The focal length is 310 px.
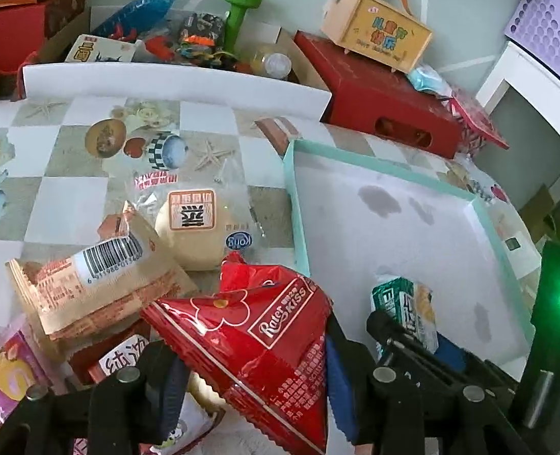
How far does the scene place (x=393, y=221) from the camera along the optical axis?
0.32 meters

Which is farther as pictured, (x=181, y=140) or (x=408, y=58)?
(x=408, y=58)

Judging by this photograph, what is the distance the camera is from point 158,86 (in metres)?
0.32

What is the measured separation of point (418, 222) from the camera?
0.34 m

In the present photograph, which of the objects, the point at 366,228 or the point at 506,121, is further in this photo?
the point at 506,121

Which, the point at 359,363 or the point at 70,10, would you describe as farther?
the point at 70,10

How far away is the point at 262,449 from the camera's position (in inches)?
6.08

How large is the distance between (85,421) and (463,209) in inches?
18.50

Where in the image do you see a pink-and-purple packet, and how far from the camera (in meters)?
(9, 375), 0.097 meters

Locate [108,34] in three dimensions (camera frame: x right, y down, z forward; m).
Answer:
(-0.287, -0.340, 0.408)

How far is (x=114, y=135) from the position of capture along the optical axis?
25.6 cm

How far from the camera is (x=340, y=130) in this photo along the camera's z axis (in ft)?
1.31

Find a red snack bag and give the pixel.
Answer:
(254, 344)

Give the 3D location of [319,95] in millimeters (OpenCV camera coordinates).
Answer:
(56, -177, 393)

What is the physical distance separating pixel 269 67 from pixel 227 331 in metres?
0.43

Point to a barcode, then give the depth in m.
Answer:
(113, 255), 0.143 m

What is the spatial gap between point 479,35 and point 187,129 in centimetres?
85.4

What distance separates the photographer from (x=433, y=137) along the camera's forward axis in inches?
21.89

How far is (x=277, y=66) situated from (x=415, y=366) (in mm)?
428

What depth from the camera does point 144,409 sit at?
6.5cm
